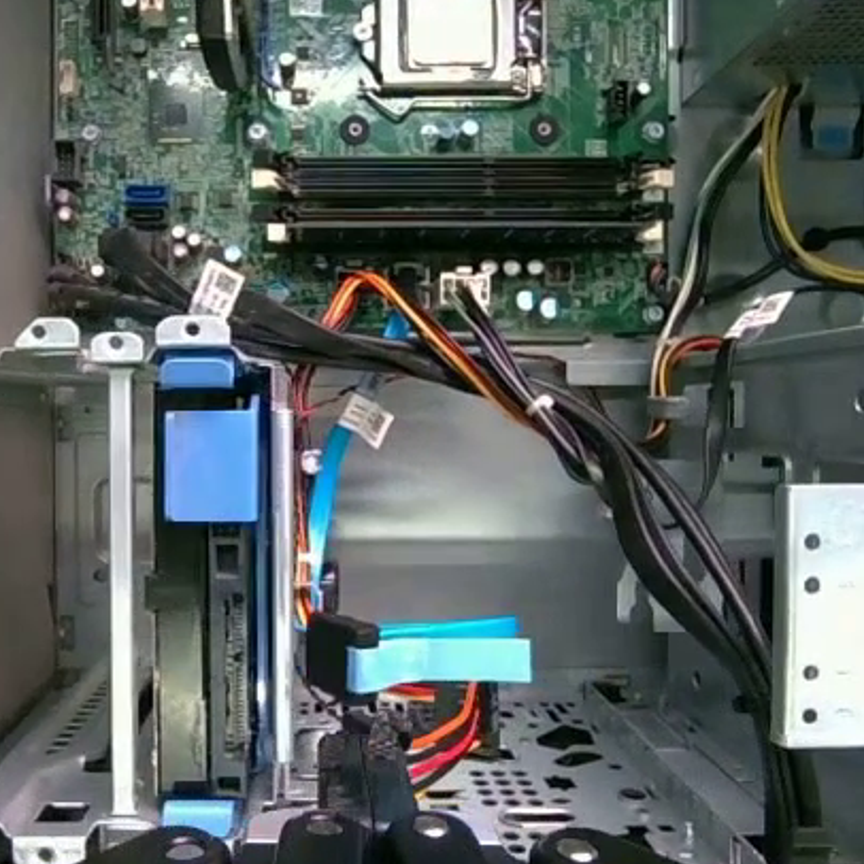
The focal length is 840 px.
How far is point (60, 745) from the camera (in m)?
0.249
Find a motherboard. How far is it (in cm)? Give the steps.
Pixel: (422, 98)
Edge pixels: (56, 127), (671, 127)
Apparent size = 671 - 56 = 615 px
Real size ≈ 24.4 cm
Depth = focal length × real size / apparent size = 840 × 24.4 / 615 = 33.3 cm
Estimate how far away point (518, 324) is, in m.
0.338
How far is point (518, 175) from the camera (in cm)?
32.8
